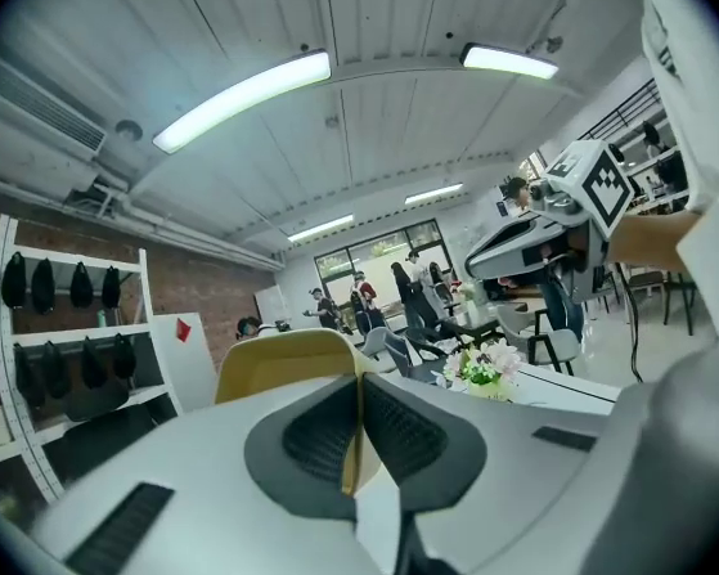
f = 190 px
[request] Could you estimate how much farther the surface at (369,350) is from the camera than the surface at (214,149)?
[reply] 0.95 meters.
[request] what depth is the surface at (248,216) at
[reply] 2.80 meters.
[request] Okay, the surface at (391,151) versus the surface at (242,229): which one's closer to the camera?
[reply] The surface at (391,151).
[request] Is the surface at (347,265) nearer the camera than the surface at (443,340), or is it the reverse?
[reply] The surface at (443,340).
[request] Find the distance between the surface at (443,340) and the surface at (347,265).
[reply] 3.05 meters.
